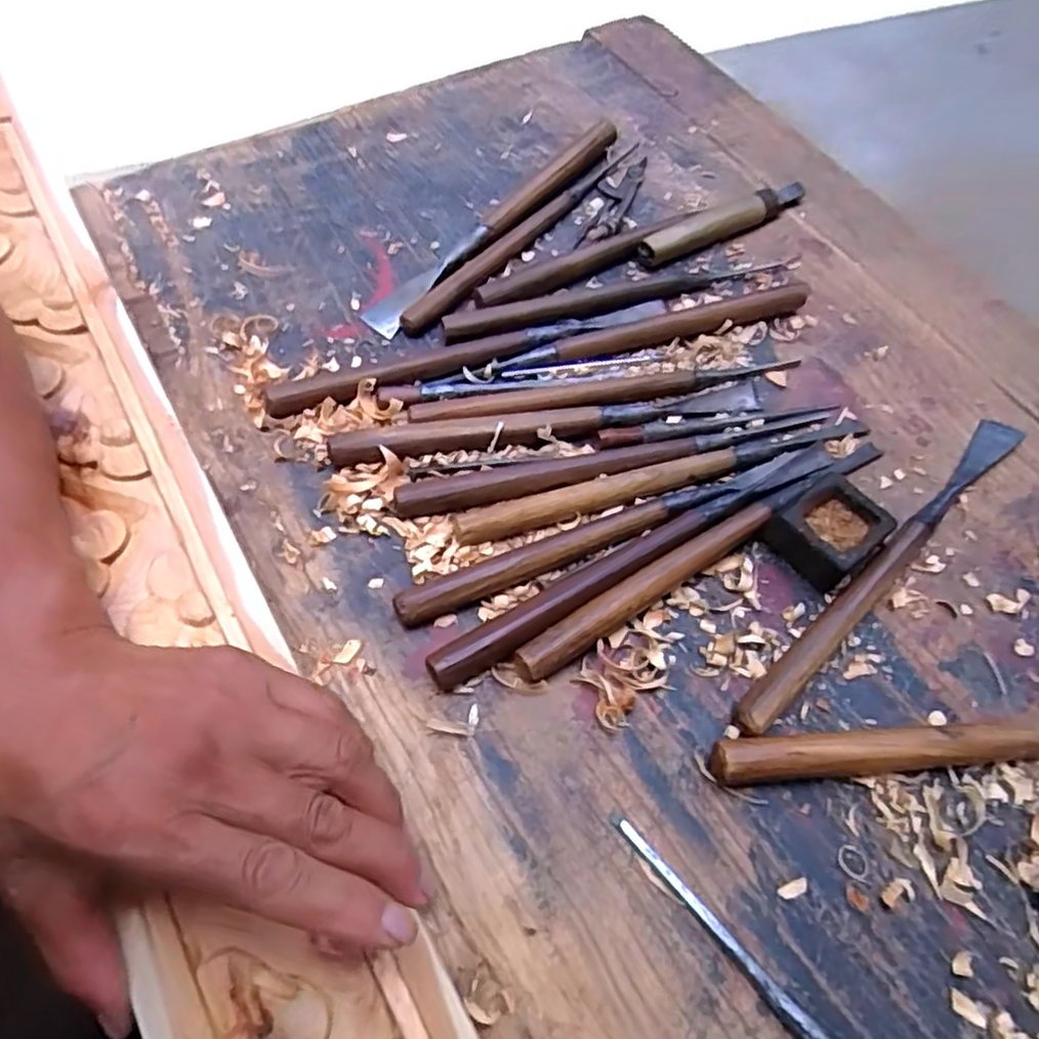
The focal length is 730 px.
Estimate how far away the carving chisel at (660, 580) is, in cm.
38.3
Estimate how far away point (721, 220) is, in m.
0.495
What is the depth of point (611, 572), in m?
0.371
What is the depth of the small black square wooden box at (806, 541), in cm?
38.3
